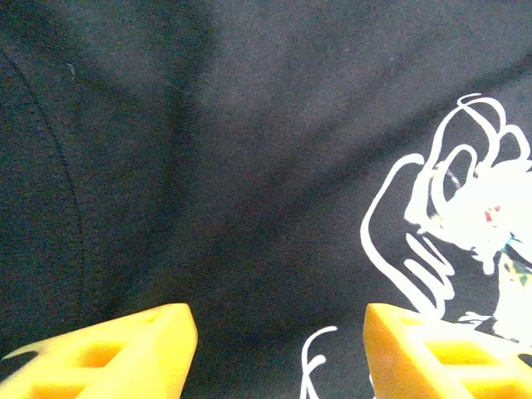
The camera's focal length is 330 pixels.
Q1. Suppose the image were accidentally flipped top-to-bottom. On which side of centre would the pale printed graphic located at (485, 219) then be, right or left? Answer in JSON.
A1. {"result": "right"}

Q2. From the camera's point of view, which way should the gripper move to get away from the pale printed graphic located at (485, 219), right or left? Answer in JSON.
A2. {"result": "left"}

